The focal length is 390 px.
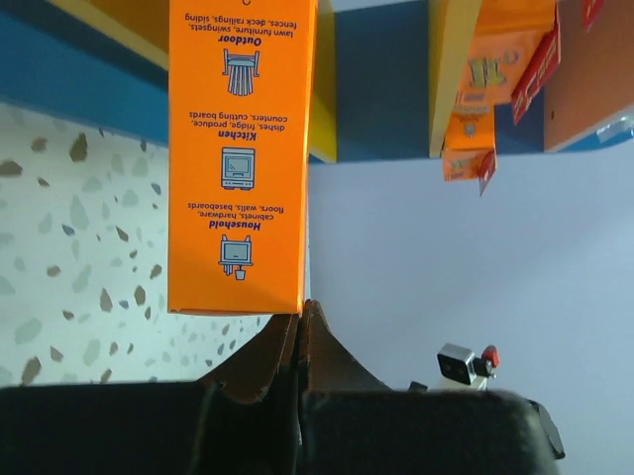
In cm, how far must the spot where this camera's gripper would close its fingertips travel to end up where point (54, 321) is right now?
22.4

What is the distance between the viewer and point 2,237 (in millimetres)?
238

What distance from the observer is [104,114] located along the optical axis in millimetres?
305

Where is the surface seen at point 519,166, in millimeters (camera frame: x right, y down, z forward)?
(411, -155, 804)

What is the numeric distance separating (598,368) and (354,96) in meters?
0.772

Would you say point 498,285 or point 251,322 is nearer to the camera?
point 251,322

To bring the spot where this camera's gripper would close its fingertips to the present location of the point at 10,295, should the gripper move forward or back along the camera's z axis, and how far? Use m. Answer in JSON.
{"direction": "forward", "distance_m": 0.095}

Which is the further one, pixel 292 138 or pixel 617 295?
pixel 617 295

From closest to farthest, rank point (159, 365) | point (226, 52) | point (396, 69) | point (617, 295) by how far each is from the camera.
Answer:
point (226, 52), point (159, 365), point (396, 69), point (617, 295)

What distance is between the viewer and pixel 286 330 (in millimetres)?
107

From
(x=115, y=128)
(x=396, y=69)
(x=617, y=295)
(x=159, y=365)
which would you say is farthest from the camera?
(x=617, y=295)

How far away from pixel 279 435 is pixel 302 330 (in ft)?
0.151

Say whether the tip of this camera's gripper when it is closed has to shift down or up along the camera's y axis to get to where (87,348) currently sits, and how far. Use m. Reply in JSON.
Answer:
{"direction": "down", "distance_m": 0.060}

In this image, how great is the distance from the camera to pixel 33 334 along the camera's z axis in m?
0.257

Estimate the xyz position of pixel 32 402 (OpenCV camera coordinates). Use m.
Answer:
(-0.024, 0.014, 0.032)

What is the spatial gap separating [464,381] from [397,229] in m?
0.449

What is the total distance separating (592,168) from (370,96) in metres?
0.555

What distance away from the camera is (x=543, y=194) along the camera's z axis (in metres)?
0.799

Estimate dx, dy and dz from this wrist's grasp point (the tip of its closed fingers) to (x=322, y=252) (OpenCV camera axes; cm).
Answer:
(0.6, 0.5, 77.9)

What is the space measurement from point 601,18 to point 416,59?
0.213 m

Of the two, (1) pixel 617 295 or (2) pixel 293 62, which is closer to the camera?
(2) pixel 293 62

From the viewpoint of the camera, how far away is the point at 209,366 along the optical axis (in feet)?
1.559

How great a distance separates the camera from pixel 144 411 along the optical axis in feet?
0.103

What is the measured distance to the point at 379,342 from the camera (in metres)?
0.918

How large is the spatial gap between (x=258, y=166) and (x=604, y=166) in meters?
0.887

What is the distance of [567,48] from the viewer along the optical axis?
1.201 ft

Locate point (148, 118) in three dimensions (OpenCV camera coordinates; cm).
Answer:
(-16.1, -11.3, 35.2)
